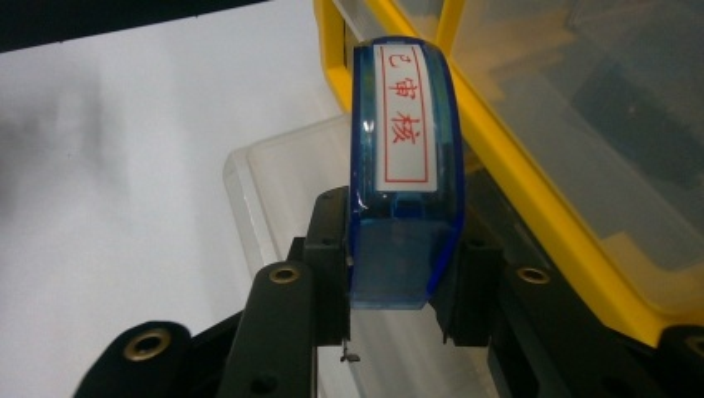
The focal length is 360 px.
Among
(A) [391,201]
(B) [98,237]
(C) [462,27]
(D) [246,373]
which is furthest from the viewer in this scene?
(B) [98,237]

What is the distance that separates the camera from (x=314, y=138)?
15.1 cm

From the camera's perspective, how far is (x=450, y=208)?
0.07 meters

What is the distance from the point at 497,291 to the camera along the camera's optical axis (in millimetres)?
75

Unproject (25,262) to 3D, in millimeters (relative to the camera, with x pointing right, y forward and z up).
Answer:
(-208, 229, -40)

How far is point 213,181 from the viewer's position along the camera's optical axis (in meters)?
0.26

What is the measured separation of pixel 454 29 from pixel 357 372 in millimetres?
174

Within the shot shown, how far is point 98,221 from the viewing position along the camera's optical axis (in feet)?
0.80

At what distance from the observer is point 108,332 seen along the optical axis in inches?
8.18

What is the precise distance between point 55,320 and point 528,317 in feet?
0.85

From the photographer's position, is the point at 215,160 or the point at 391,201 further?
the point at 215,160

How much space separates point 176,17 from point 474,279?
421mm

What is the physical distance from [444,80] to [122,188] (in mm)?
258

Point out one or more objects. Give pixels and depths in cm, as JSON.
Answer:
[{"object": "blue stamp", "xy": [402, 178], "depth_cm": 7.1}]

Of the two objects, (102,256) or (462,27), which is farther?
(102,256)

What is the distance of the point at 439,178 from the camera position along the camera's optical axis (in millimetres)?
71

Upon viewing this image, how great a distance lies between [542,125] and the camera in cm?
11.3

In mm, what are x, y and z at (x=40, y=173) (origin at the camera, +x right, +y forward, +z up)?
(-229, 265, 20)
